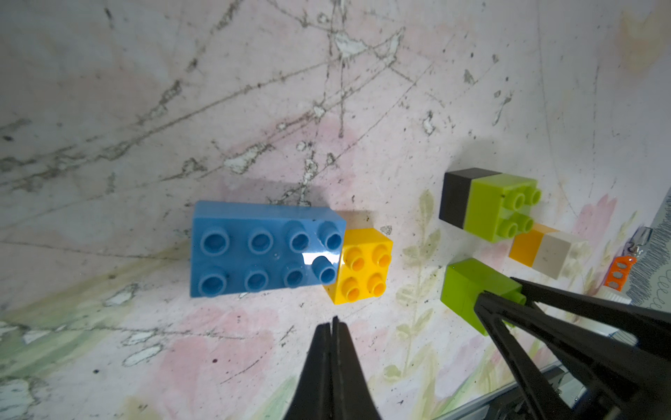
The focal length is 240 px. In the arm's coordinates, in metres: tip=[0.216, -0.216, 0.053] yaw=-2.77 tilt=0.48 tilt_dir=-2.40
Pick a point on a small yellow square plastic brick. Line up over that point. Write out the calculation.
Small yellow square plastic brick: at (360, 283)
Spot straight below the gripper: (298, 281)
Gap right in the image ≈ 0.027 m
Gap up in the image ≈ 0.003 m
Image right, in the arm's axes = (cos(yaw), sin(yaw)) = (cos(-2.77), sin(-2.77)) = (-0.932, -0.363)
Image up, in the arm's axes = (-sin(yaw), cos(yaw)) = (0.363, -0.932)
Move = gap right * image right + gap up * image up = 0.027 * (-0.932, -0.363) + 0.003 * (0.363, -0.932) = (-0.024, -0.013) m
New position = tip + move = (0.216, -0.216) + (-0.024, -0.013) = (0.192, -0.229) m
Length of the move = sqrt((-0.024)^2 + (-0.013)^2) = 0.027 m
Lined up before moving (within 0.02 m)? 0.027 >= 0.02, so no
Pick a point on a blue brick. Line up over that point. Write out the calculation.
Blue brick: at (259, 247)
Spot straight below the gripper: (298, 281)
Gap right in the image ≈ -0.021 m
Gap up in the image ≈ 0.033 m
Image right, in the arm's axes = (cos(yaw), sin(yaw)) = (cos(-2.77), sin(-2.77)) = (-0.932, -0.363)
Image up, in the arm's axes = (-sin(yaw), cos(yaw)) = (0.363, -0.932)
Move = gap right * image right + gap up * image up = -0.021 * (-0.932, -0.363) + 0.033 * (0.363, -0.932) = (0.032, -0.023) m
New position = tip + move = (0.216, -0.216) + (0.032, -0.023) = (0.248, -0.239) m
Length of the move = sqrt(0.032^2 + (-0.023)^2) = 0.039 m
Lined up before moving (within 0.02 m)? 0.039 >= 0.02, so no
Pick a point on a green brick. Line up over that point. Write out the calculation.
Green brick: at (471, 277)
Spot straight below the gripper: (298, 281)
Gap right in the image ≈ 0.125 m
Gap up in the image ≈ -0.022 m
Image right, in the arm's axes = (cos(yaw), sin(yaw)) = (cos(-2.77), sin(-2.77)) = (-0.932, -0.363)
Image up, in the arm's axes = (-sin(yaw), cos(yaw)) = (0.363, -0.932)
Move = gap right * image right + gap up * image up = 0.125 * (-0.932, -0.363) + (-0.022) * (0.363, -0.932) = (-0.124, -0.025) m
New position = tip + move = (0.216, -0.216) + (-0.124, -0.025) = (0.092, -0.241) m
Length of the move = sqrt((-0.124)^2 + (-0.025)^2) = 0.126 m
Lined up before moving (within 0.02 m)? 0.126 >= 0.02, so no
